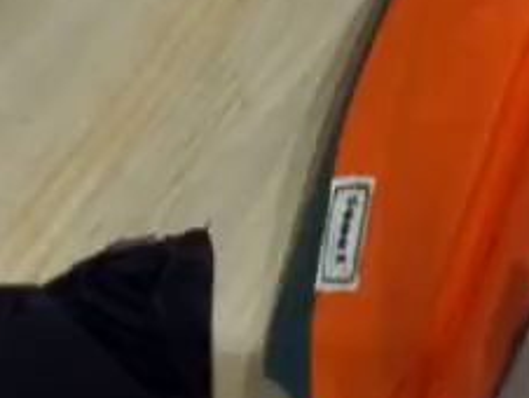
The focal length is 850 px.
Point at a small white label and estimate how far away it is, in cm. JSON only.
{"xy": [340, 270], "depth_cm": 26.3}
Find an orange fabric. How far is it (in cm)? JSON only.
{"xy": [490, 71], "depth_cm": 23.8}
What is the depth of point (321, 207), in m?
0.317
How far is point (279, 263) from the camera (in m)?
0.310
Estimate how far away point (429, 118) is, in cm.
24.9
